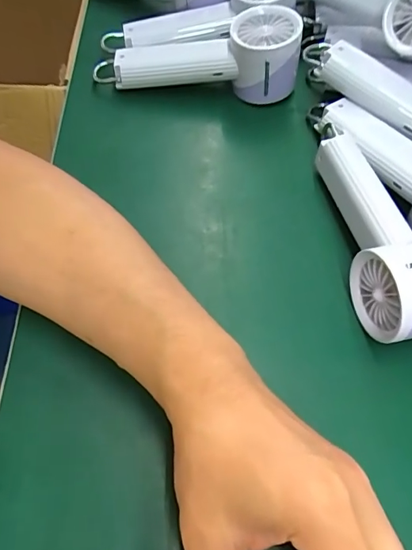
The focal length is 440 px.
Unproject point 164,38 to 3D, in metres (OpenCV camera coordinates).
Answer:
(-0.041, -0.234, 0.430)

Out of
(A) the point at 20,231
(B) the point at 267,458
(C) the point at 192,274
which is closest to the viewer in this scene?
(B) the point at 267,458

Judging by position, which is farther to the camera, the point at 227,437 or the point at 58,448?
the point at 58,448

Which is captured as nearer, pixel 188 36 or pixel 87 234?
pixel 87 234

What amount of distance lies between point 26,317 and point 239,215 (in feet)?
0.608

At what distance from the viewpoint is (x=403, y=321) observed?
0.277 m

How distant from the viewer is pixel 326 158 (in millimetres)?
371

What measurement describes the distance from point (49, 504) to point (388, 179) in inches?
13.33

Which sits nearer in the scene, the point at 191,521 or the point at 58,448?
the point at 191,521

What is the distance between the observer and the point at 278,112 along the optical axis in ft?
1.428

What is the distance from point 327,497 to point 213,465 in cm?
4.9

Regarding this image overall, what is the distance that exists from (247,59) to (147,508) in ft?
1.193

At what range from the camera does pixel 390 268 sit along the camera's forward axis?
11.23 inches

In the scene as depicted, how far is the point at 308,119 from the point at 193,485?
34.2 cm

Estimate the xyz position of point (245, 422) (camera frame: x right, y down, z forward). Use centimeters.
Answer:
(1.8, 6.9, 20.7)

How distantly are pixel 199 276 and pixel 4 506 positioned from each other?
19.9 cm

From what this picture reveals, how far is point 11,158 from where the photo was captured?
29.4cm

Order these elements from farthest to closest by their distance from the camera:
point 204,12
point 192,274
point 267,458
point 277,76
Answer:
point 204,12 > point 277,76 > point 192,274 > point 267,458

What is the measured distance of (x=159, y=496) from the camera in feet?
0.877

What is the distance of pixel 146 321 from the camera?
0.235m

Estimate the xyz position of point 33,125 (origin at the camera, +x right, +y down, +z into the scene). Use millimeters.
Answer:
(-179, -155, 444)

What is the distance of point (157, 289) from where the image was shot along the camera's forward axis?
250 millimetres

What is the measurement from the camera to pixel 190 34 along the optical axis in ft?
1.348
